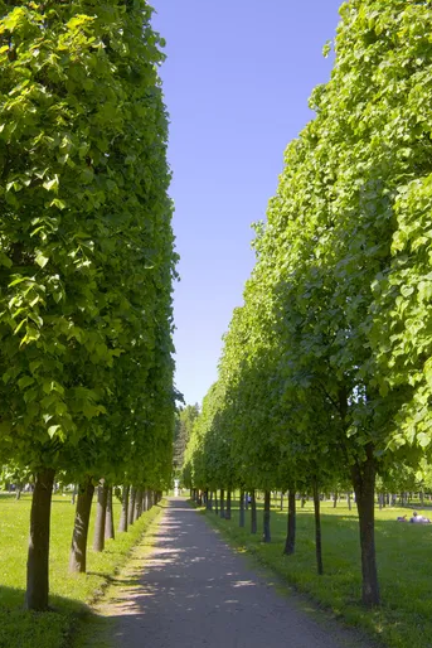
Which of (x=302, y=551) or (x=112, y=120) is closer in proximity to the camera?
(x=112, y=120)

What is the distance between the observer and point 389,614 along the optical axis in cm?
1118

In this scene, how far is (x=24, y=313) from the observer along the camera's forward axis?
537 cm

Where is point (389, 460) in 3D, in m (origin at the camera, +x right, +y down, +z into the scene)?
(3.31, 2.60, 11.43)

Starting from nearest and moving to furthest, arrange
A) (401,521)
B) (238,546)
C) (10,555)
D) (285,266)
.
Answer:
(285,266)
(10,555)
(238,546)
(401,521)

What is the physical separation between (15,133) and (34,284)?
151 cm

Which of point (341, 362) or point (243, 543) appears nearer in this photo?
point (341, 362)

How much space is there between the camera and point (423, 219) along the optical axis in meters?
7.07

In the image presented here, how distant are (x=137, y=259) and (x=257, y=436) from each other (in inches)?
506

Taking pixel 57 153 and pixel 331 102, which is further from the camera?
pixel 331 102

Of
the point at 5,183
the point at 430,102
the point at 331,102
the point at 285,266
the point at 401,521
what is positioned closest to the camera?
the point at 5,183

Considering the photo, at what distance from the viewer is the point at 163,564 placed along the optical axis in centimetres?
2093

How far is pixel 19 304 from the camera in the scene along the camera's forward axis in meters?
5.18

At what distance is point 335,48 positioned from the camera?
11.2 meters

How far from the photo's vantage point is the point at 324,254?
1182cm

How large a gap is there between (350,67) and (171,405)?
8798mm

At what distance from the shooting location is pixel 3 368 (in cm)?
652

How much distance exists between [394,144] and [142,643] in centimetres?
872

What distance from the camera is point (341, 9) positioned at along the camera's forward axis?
11.1 metres

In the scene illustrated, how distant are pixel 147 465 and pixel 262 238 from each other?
25.2ft

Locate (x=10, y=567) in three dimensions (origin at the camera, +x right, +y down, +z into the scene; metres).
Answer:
(-5.78, 6.86, 17.03)

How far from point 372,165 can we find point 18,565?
15.1 metres

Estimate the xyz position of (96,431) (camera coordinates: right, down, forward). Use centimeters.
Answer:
(-159, 143, 807)
